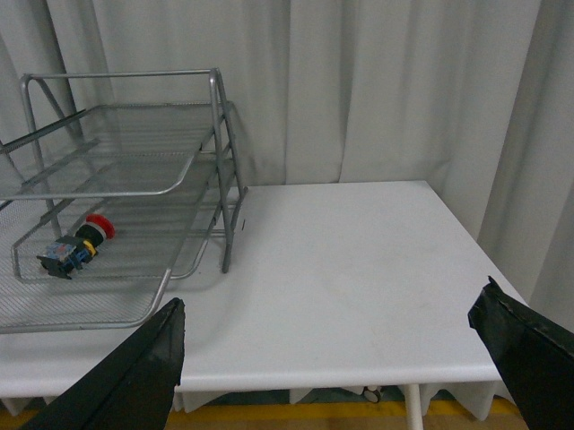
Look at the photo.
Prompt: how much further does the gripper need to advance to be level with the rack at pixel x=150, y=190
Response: Approximately 27.8 cm

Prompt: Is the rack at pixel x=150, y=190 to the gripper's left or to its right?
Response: Left

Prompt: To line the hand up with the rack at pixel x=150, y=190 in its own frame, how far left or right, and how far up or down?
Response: 16.0 cm to the left, 9.9 cm down

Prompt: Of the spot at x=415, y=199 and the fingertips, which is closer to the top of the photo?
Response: The spot at x=415, y=199

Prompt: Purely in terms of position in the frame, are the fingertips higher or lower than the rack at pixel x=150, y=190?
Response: Lower

